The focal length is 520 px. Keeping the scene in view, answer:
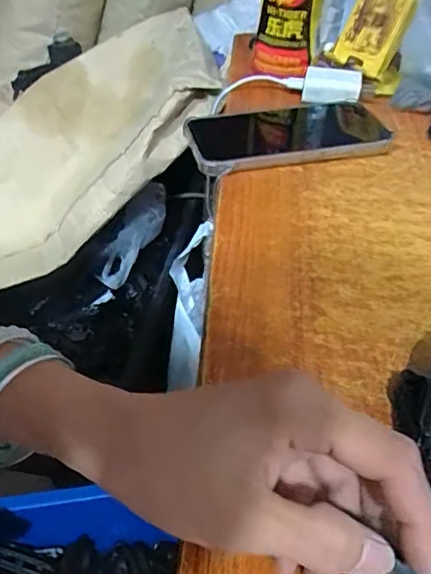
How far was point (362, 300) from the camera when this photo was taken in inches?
12.69

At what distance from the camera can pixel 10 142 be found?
755mm

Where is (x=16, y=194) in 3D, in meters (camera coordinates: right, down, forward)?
(-0.294, -0.137, 0.765)

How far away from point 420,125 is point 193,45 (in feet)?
1.261

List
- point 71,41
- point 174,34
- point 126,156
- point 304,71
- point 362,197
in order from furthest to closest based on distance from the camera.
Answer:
point 71,41 → point 174,34 → point 126,156 → point 304,71 → point 362,197

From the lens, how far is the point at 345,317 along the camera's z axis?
313 millimetres

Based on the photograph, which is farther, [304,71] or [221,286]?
[304,71]

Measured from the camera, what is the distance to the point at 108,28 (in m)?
1.456

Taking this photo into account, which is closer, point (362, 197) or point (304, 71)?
point (362, 197)

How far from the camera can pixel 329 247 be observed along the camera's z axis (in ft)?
1.183

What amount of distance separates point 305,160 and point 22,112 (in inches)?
19.75

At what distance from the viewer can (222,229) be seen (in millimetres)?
374

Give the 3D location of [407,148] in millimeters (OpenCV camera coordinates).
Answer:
(166, -120, 463)

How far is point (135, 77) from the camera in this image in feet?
2.565

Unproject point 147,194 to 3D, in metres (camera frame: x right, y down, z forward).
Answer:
(-0.113, -0.152, 0.863)

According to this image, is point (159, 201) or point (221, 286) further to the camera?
point (159, 201)

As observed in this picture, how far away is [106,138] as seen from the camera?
0.761 meters

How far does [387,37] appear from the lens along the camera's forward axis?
20.22 inches

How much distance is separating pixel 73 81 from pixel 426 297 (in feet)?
2.150

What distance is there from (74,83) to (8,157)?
150 mm

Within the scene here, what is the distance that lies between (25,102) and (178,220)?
0.300m

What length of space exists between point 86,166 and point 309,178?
0.432 m

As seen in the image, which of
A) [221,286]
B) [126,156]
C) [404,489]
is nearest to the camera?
[404,489]
